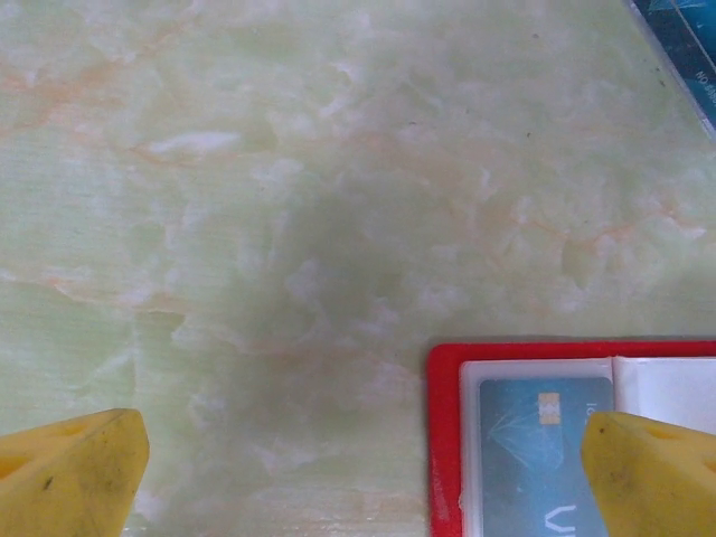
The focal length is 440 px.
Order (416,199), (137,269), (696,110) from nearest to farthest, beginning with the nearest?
(137,269)
(416,199)
(696,110)

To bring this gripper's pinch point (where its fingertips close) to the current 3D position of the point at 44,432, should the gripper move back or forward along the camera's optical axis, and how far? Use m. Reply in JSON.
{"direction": "back", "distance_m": 0.017}

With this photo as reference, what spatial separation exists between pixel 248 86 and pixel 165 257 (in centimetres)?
7.0

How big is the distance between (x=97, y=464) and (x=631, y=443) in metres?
0.096

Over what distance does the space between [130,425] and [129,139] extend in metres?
0.104

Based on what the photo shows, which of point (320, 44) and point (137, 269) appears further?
point (320, 44)

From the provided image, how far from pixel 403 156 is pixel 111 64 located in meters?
0.110

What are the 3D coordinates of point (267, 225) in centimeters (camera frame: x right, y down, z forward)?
(-3.2, -1.5, 15.7)

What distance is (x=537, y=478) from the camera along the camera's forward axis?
15.2cm

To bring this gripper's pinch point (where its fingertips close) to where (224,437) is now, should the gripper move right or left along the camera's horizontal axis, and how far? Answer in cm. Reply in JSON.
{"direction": "left", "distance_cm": 4.5}

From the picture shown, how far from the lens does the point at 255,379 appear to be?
148mm

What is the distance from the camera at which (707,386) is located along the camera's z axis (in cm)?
17.4

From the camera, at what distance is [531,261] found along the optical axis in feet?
0.576

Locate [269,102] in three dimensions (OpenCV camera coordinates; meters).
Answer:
(-0.033, -0.062, 0.163)

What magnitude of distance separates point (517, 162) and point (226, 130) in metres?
0.116

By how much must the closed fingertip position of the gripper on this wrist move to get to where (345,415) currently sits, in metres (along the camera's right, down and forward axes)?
(-0.006, 0.021, 0.057)

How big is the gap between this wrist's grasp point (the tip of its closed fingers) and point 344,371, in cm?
6.0

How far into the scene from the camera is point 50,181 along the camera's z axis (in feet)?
0.473

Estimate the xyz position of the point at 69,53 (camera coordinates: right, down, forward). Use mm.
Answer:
(-100, -75, 152)

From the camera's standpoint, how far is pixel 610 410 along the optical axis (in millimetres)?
162

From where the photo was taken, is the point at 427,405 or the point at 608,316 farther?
the point at 608,316

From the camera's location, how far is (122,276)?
0.144 m

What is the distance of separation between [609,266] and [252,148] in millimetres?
152

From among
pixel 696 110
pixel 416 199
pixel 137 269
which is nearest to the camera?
pixel 137 269

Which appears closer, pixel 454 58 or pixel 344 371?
pixel 344 371

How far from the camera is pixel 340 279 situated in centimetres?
15.9

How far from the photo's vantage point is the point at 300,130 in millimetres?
164
